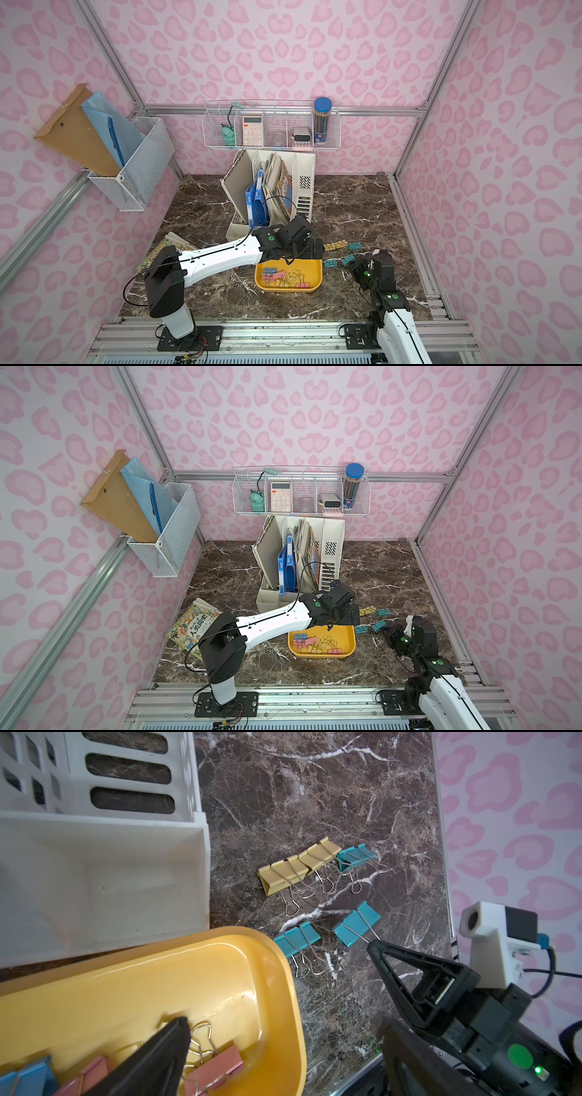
### How far away from the viewer does the corner teal clip near (297, 936) sit? Answer in millimetres. Leave out the unit.
237

### Could you tell me how far to the left or right the corner teal clip near (297, 936) is from the fingers? Answer in millimetres. Leave out the unit. Use signs: + is left.
-16

